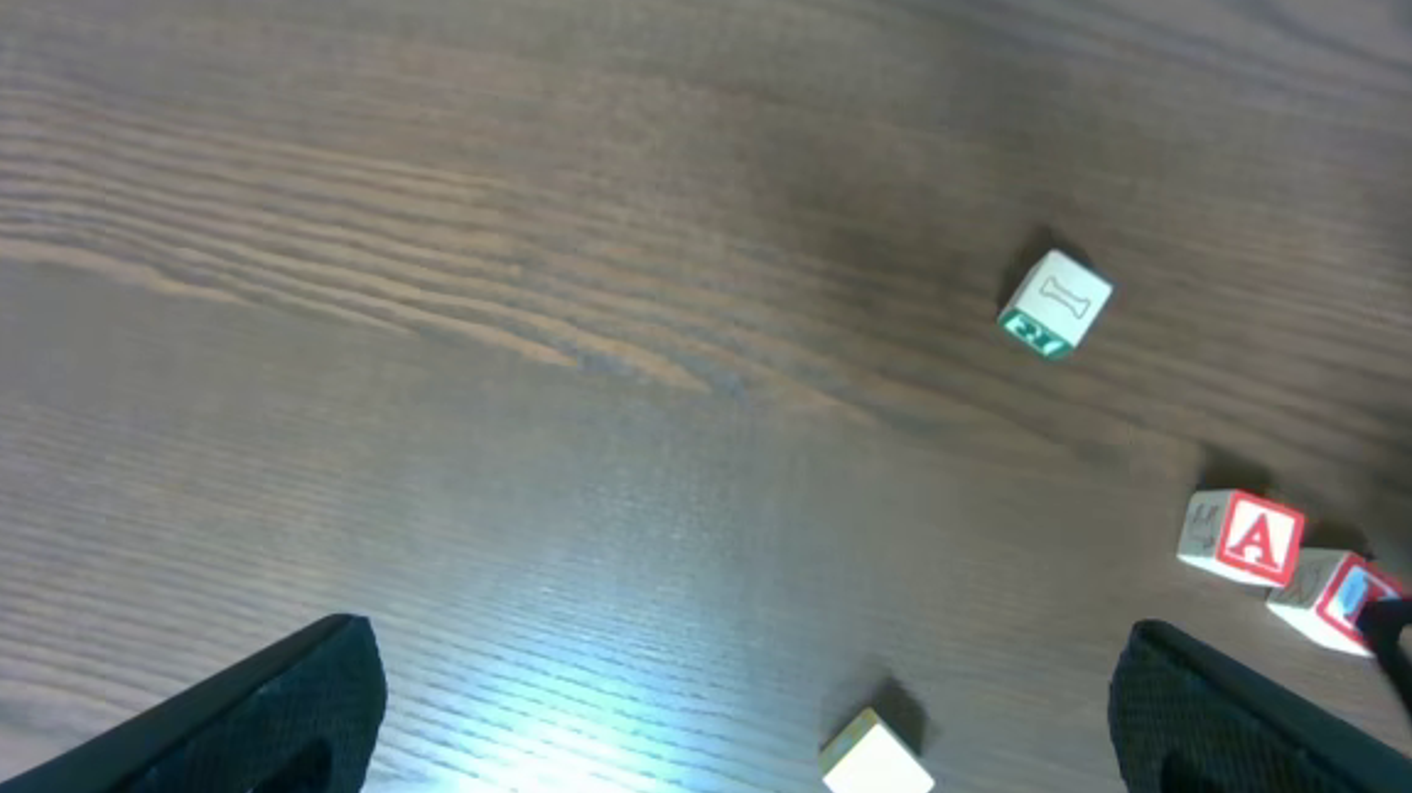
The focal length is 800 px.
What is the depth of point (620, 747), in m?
0.327
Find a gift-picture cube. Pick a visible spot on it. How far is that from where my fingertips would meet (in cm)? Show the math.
Where the fingertips would meet: pixel (733, 658), depth ≈ 9.5 cm
Gift-picture cube: pixel (1238, 543), depth ≈ 30.6 cm
Forward = object depth - fingertip depth = 30.6 - 9.5 = 21.1 cm
Right of the fingertips ≈ 19.3 cm
Down from the fingertips ≈ 3.1 cm
Total distance = √(forward² + right² + down²) = √(21.1² + 19.3² + 3.1²) = 28.8 cm
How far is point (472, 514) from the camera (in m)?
0.344
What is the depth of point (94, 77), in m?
0.384
